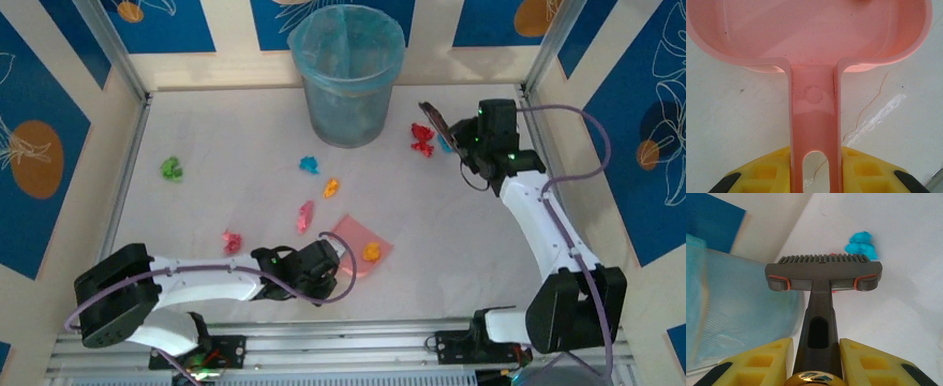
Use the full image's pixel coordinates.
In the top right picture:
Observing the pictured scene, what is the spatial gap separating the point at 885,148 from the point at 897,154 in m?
0.011

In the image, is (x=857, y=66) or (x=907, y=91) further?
(x=907, y=91)

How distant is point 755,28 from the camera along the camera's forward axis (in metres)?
0.110

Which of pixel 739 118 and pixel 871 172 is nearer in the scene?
pixel 871 172

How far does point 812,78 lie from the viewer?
81 millimetres

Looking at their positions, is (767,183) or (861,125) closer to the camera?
(767,183)

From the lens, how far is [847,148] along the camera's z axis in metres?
0.088

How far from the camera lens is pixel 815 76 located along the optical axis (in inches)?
3.19

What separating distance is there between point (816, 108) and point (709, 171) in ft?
0.296

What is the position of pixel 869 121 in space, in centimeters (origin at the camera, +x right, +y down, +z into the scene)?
(4.0, 1.9, 11.8)

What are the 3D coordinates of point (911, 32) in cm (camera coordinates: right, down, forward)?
(6.0, -4.0, 9.8)

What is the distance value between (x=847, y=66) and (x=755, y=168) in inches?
2.48

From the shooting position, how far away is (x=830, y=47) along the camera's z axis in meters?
0.115

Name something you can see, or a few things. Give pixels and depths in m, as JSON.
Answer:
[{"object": "pink dustpan", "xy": [814, 120], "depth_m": 0.080}]

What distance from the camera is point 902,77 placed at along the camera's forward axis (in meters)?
0.120

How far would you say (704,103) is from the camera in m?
0.108

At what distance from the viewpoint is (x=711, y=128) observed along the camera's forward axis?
0.108m

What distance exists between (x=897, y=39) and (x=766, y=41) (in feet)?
0.306
